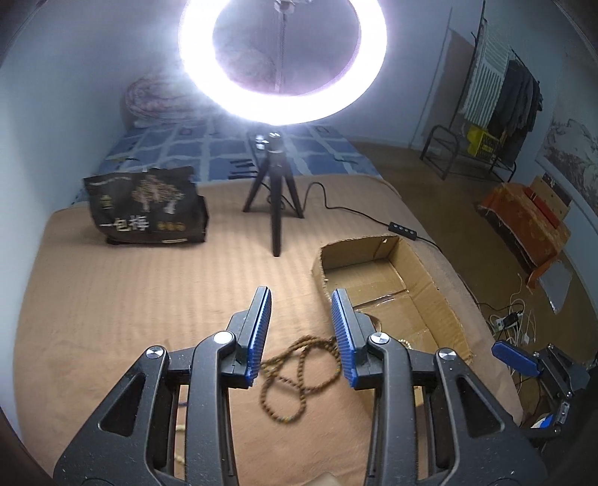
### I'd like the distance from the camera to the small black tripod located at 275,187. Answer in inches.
roughly 14.2 inches

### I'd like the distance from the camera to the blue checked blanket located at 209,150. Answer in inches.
roughly 26.6 inches

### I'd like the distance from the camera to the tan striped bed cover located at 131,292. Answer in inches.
roughly 11.7 inches

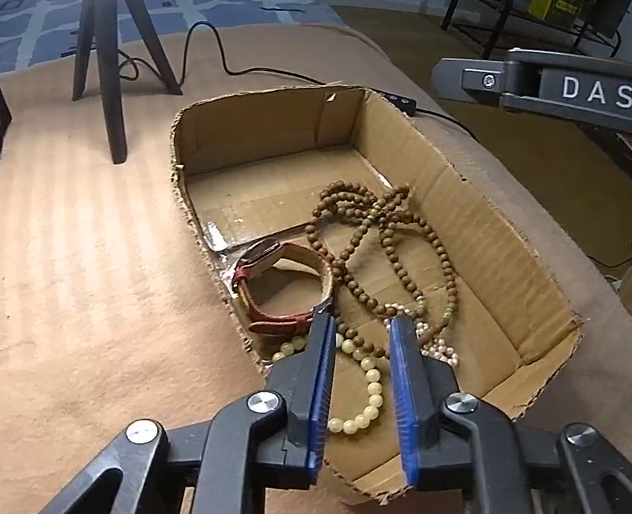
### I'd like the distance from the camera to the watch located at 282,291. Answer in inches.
roughly 9.7 inches

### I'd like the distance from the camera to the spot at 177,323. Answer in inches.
roughly 8.8 inches

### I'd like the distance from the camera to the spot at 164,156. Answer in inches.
roughly 12.3 inches

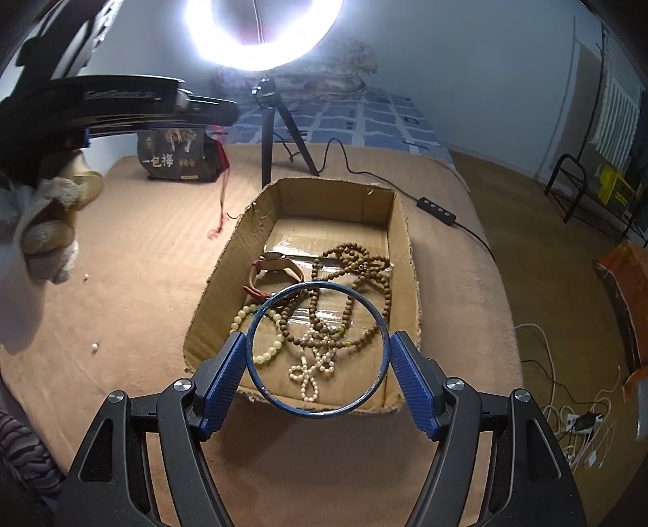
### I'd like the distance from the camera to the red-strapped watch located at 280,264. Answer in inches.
roughly 10.8 inches

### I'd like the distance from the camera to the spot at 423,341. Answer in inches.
roughly 9.2 inches

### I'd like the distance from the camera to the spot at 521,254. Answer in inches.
roughly 30.6 inches

